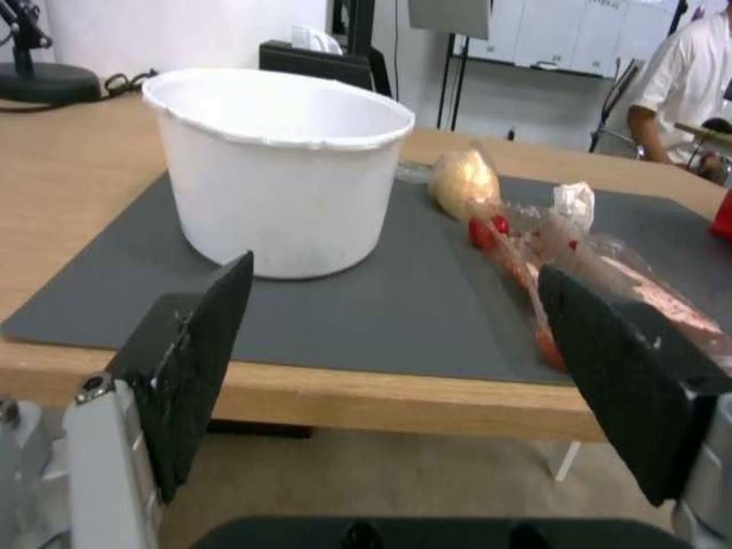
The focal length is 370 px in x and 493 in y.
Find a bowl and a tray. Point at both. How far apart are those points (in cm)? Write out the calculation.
Bowl: pixel (278, 171), depth ≈ 24.8 cm
Tray: pixel (610, 268), depth ≈ 32.5 cm
Gap in the image plane ≈ 27.8 cm
Depth gap = 32.5 − 24.8 = 7.7 cm
Straight-line distance = √(gap in the image plane² + depth gap²) = √(27.8² + 7.7²) = 28.8 cm
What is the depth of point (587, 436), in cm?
24.7
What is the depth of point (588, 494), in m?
1.205
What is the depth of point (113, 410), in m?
0.068
